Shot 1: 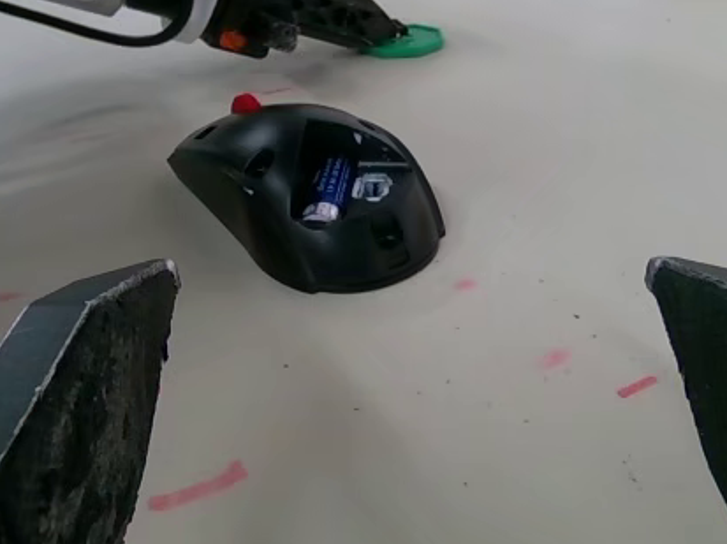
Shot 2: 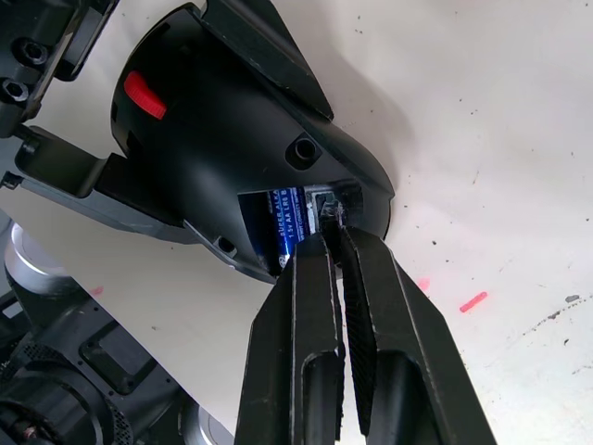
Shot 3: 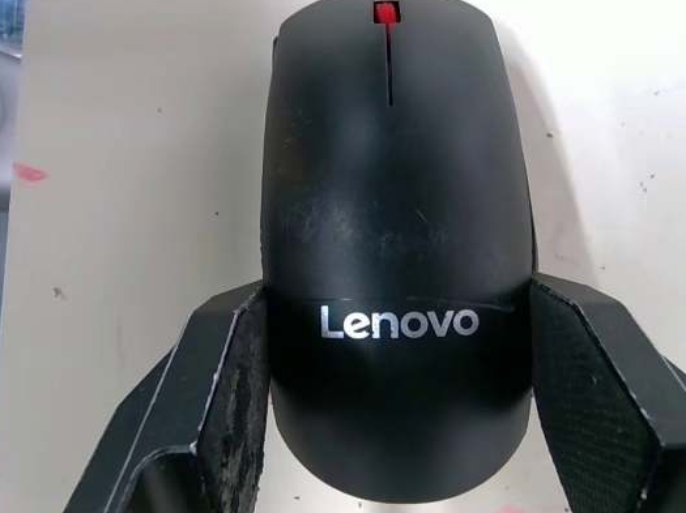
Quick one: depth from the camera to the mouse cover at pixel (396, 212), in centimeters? approximately 9.0 centimetres
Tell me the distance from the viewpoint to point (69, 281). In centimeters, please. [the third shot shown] approximately 13.0 centimetres
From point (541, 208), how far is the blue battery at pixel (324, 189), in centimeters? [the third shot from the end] approximately 7.1 centimetres
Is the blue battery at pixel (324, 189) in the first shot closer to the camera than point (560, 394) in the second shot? no
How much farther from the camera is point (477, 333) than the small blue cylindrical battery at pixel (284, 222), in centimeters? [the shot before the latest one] approximately 2.2 centimetres
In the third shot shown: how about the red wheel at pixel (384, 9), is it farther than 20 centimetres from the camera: no
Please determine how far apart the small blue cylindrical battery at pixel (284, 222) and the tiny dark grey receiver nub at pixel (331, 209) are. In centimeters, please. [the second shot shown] approximately 1.5 centimetres
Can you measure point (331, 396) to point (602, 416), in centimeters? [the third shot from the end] approximately 5.8 centimetres
